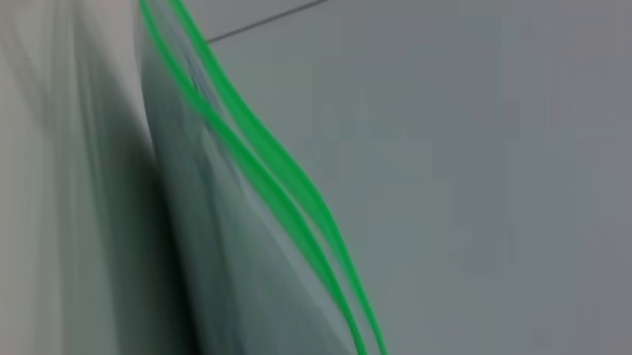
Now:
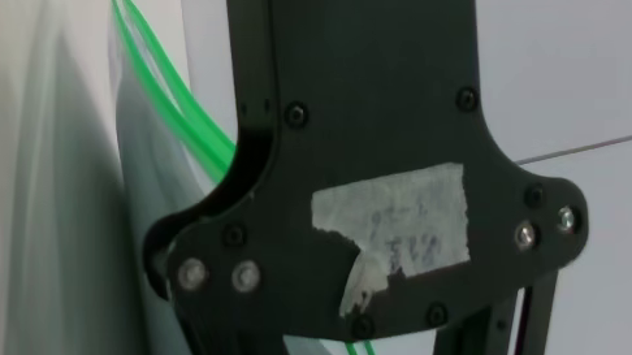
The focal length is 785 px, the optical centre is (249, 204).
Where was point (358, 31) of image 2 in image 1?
out of view
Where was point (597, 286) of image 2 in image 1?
[582, 55]
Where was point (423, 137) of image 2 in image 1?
out of view
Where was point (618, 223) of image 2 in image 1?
out of view
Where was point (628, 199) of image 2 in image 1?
out of view
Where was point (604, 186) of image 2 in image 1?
out of view
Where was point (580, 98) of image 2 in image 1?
out of view
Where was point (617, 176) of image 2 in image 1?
out of view
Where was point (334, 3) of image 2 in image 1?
out of view
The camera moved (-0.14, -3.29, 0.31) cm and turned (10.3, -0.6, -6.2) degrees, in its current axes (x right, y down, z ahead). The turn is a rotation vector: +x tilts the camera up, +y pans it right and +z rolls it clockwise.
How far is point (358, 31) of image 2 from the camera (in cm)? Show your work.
In image 1: out of view, so can't triangulate
Estimated depth ≈ 13.2 cm
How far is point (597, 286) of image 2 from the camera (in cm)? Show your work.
In image 1: (582, 55)
Lens distortion: small
Corrected for the turn = (582, 55) rotated by (-10.3, 0.6, 6.2) degrees = (594, 234)
Parallax in y = 234 - 286 = -52 px
Pixels from centre = 234 - 204 = 30 px
Depth = (focal length × move down - pixels from centre × move ahead) / parallax = (785 × (-3.29) - 30 × 0.31) / (-52) = (-2582.65 - 9.3) / (-52) = -2591.95 / (-52) = 49.8 cm
